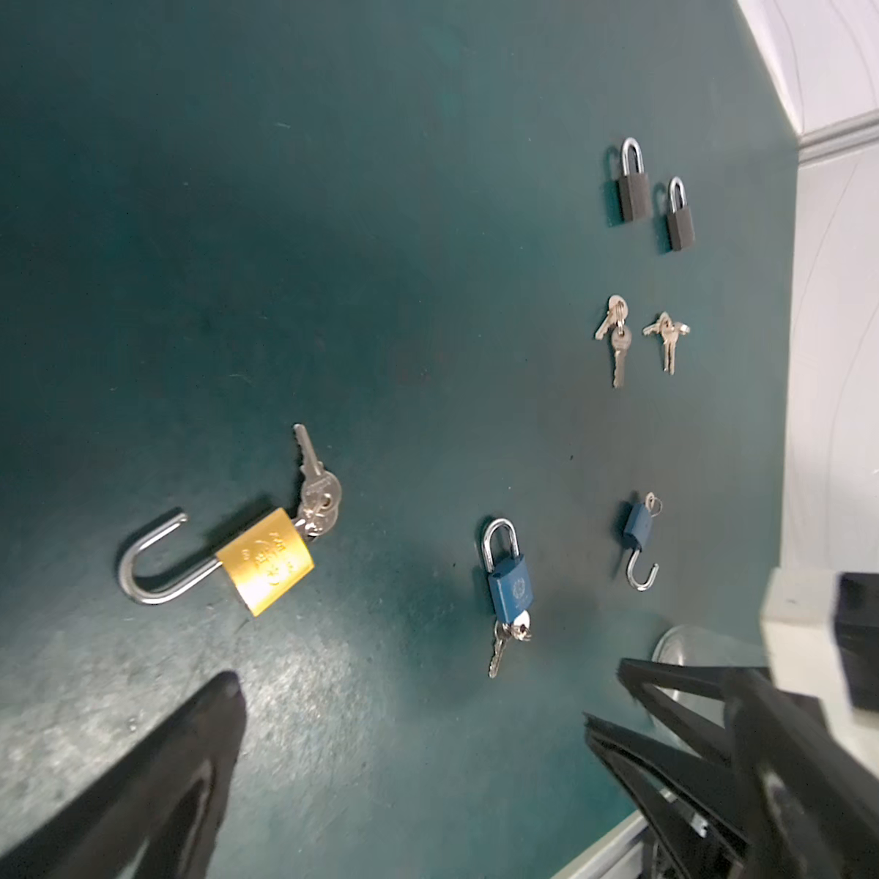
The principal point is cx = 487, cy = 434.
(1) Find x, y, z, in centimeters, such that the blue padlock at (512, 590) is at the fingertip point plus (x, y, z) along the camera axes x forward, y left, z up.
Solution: (15.9, -1.7, -3.0)
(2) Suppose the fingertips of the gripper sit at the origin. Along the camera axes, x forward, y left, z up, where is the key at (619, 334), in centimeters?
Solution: (24.7, -9.6, 10.7)
